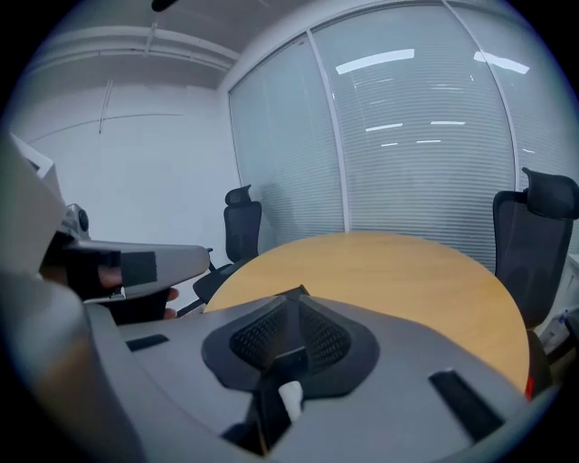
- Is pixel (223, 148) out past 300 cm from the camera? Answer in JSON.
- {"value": false}
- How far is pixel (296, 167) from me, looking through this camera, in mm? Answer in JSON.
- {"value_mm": 908}
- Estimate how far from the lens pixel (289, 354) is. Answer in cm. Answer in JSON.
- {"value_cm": 15.5}
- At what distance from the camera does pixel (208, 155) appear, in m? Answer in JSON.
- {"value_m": 1.068}
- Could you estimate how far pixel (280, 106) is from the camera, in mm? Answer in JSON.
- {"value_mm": 801}
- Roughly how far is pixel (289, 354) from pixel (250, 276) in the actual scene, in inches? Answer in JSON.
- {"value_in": 14.1}
